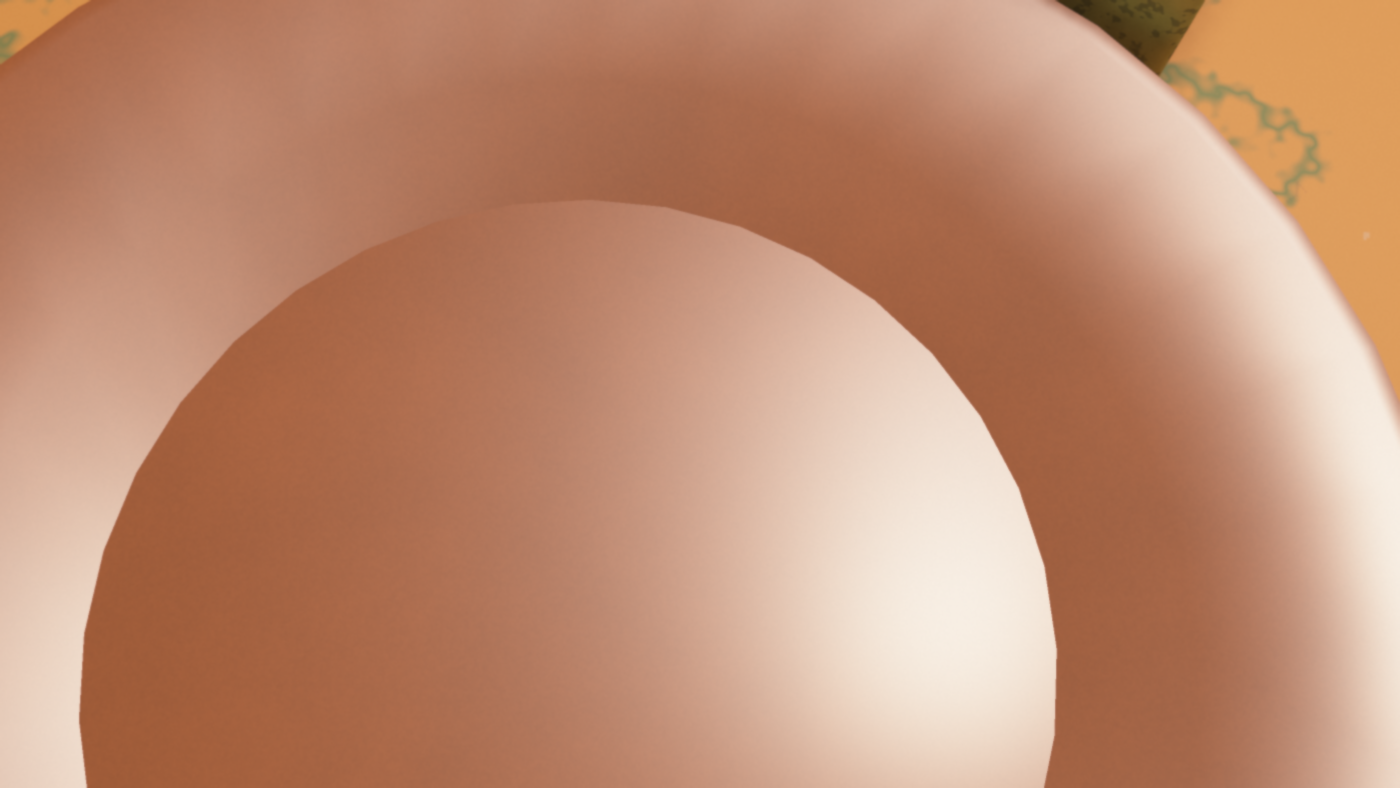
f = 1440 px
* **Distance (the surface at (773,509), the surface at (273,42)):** 110 millimeters
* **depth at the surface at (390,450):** 223 millimeters
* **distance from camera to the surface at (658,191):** 236 millimeters
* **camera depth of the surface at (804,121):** 234 millimeters
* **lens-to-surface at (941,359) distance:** 228 millimeters
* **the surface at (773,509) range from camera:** 220 millimeters
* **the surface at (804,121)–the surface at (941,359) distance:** 45 millimeters
